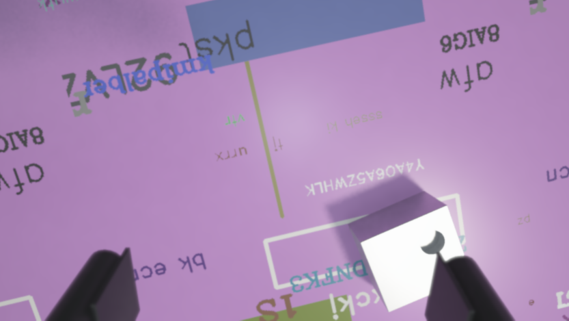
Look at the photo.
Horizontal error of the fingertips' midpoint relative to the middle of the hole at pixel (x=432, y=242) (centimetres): 13.3
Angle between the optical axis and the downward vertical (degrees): 12
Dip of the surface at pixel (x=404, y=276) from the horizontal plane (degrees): 0
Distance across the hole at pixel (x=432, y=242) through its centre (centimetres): 1.9
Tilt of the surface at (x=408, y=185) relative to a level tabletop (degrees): 0
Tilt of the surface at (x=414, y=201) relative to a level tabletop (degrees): 90
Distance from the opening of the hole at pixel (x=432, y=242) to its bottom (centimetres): 1.0
